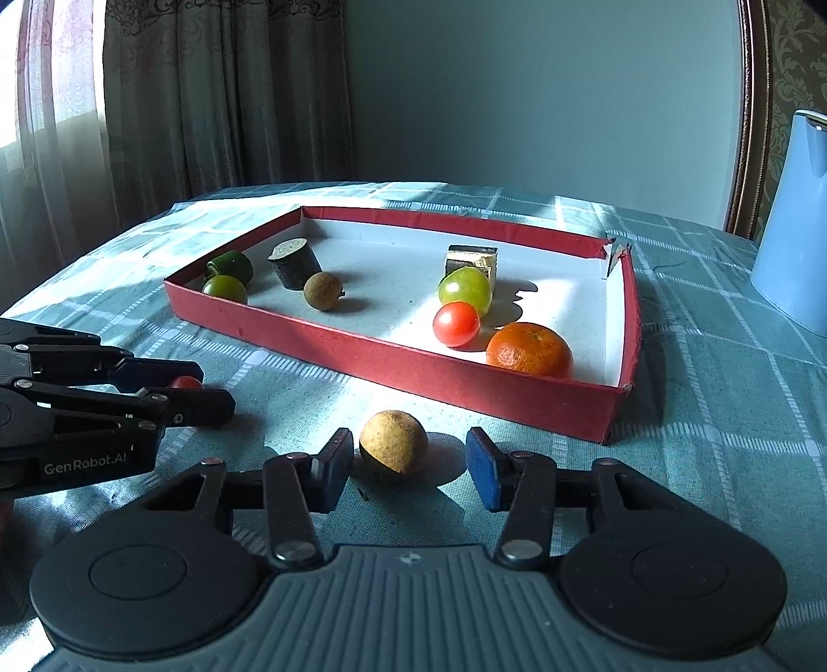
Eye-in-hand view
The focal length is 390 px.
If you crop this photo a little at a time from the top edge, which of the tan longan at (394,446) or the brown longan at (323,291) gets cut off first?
The brown longan.
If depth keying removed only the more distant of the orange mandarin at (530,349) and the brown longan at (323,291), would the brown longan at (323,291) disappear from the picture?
Yes.
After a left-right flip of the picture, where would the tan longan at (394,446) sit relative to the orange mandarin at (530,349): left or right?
Right.
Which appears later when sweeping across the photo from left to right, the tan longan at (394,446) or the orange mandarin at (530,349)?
The orange mandarin.
